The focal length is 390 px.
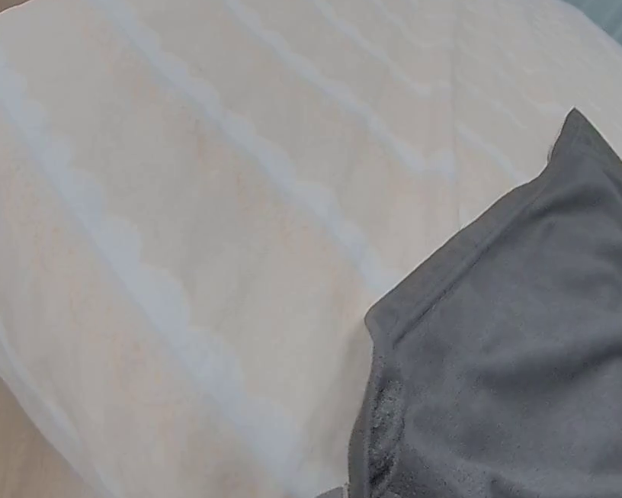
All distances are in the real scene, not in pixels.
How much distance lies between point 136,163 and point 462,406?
16.0 cm

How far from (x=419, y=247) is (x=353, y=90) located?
0.119 m

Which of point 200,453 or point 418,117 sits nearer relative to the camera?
point 200,453

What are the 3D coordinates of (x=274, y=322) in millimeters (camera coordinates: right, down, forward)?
(-13, 25, 136)

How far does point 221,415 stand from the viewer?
0.378 ft

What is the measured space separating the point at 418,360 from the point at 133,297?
10.3 centimetres

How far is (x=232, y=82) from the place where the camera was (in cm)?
20.8

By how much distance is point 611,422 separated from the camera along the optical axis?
139 millimetres

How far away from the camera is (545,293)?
172 mm

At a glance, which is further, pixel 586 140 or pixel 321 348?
pixel 586 140

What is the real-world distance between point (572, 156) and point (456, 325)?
7.59 inches

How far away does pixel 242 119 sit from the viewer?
192 mm

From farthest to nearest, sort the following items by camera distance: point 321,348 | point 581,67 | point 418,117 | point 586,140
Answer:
point 581,67 > point 586,140 > point 418,117 > point 321,348

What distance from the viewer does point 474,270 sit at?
16.9 cm

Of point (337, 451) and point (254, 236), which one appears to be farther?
point (254, 236)

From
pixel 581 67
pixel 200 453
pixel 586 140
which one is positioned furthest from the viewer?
pixel 581 67

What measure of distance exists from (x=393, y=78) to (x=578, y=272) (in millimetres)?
177

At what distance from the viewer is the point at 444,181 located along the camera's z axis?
206 millimetres

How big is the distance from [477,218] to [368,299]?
0.272 ft

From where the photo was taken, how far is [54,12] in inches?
8.07

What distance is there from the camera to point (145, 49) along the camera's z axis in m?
0.204

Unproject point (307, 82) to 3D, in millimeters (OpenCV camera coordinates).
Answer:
(-3, -98, 228)

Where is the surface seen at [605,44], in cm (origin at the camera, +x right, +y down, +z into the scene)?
(70.1, -52.6, 76.5)
